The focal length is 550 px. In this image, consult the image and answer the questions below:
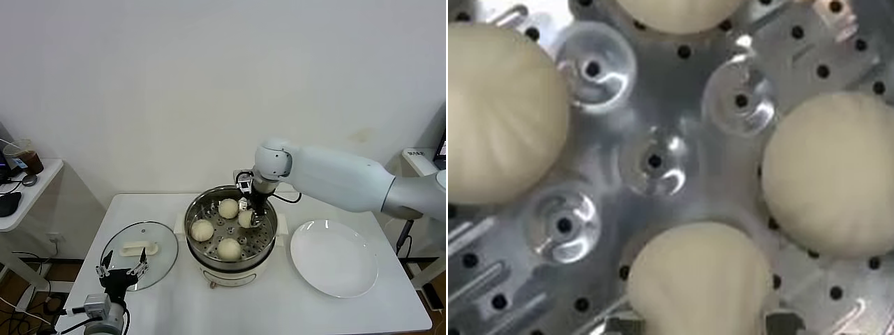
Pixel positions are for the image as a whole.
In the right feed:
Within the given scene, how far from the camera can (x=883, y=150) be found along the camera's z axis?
22.2cm

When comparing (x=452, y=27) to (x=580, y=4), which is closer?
(x=452, y=27)

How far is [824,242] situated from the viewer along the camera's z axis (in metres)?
0.231

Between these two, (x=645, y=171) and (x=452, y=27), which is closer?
(x=452, y=27)

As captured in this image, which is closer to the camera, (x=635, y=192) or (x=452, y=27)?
(x=452, y=27)

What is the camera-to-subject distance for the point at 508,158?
0.694 feet

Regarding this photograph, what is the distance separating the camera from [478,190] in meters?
0.216

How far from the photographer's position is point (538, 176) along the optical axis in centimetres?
22.5

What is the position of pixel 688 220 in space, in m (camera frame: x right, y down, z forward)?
(0.008, 0.024, 0.249)

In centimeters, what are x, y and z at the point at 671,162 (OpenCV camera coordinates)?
(0.1, -0.2, 25.3)

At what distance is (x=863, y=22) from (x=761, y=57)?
0.167ft

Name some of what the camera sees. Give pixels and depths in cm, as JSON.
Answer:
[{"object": "perforated steel tray", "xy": [498, 307], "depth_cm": 24.7}]

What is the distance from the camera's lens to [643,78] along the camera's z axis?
254 mm

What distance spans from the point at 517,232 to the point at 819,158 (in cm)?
13.7

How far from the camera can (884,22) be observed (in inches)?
10.10

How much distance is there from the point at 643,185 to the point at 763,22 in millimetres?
94

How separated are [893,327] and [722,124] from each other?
0.415 feet

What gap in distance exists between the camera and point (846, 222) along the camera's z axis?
0.224 m
